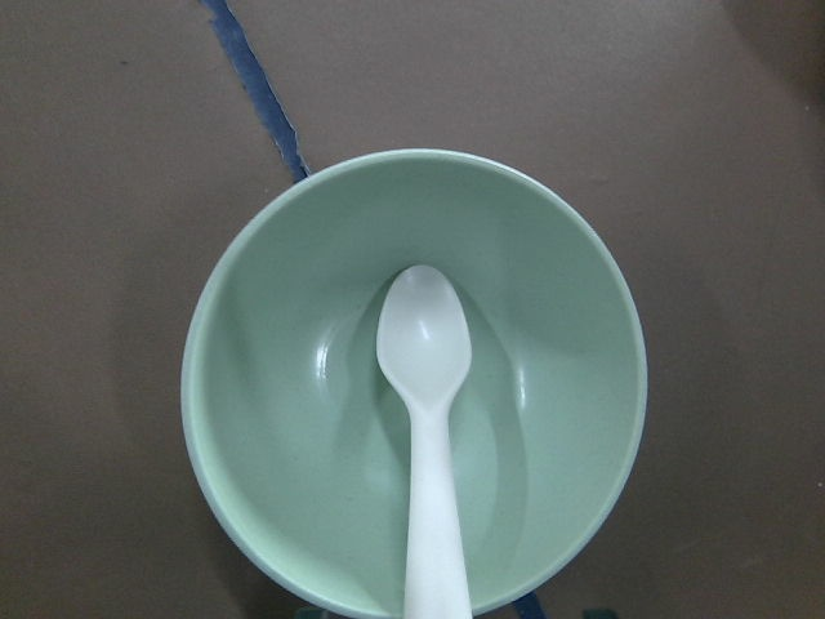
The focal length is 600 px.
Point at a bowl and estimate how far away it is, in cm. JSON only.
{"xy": [297, 426], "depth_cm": 20.4}
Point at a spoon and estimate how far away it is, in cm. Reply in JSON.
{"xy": [422, 342], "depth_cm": 20.2}
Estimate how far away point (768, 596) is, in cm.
25.2
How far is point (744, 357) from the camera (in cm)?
25.4
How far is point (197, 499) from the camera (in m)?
0.209
